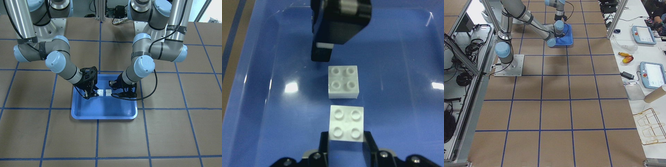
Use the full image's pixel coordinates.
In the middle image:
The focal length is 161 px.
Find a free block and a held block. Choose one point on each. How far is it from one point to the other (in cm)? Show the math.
Free block: at (343, 82), depth ≈ 16.8 cm
Held block: at (346, 123), depth ≈ 14.8 cm
Difference in the image plane ≈ 3.9 cm
Depth difference = 16.8 - 14.8 = 2.0 cm
Straight-line distance = √(difference in the image plane² + depth difference²) = √(3.9² + 2.0²) = 4.4 cm
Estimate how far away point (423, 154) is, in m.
0.16
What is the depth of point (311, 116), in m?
0.18
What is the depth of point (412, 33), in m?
0.22
